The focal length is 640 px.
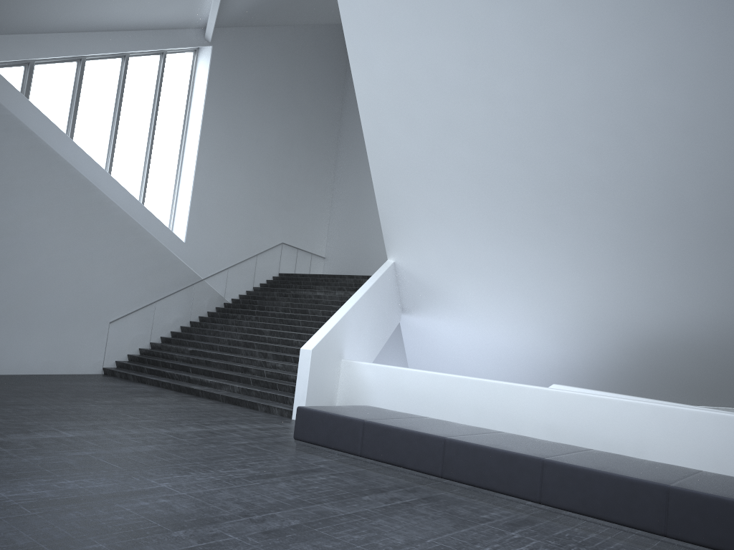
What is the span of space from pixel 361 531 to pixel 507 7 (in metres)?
7.87

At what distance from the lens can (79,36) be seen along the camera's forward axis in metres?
14.3

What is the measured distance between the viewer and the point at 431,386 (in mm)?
11639

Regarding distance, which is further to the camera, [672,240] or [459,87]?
[459,87]

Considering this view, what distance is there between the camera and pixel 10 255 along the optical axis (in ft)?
43.0

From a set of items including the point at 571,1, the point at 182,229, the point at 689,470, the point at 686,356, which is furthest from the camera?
the point at 182,229

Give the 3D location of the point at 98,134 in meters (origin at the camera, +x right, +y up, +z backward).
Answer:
(-6.66, 3.48, -15.77)

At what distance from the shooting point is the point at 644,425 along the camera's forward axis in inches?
364

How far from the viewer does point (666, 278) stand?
11.2 metres

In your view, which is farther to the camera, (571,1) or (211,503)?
(571,1)

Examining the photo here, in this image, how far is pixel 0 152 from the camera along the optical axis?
1278 centimetres

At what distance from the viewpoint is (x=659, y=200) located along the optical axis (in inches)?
401

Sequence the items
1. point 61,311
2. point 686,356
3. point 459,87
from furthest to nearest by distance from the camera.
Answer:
point 61,311, point 686,356, point 459,87

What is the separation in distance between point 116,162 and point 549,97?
36.8 feet

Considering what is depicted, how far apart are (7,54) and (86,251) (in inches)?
176

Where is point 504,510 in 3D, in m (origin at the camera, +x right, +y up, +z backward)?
(1.38, -2.36, -6.37)

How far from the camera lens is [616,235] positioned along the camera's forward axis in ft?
37.0

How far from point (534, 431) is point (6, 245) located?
10.9m

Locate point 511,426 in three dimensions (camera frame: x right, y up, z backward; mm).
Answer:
(2396, -2515, -10545)

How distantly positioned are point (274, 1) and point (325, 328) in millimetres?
11853

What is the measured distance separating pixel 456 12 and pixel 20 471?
8.81 metres

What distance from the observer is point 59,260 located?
14214mm

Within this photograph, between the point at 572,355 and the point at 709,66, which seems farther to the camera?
the point at 572,355
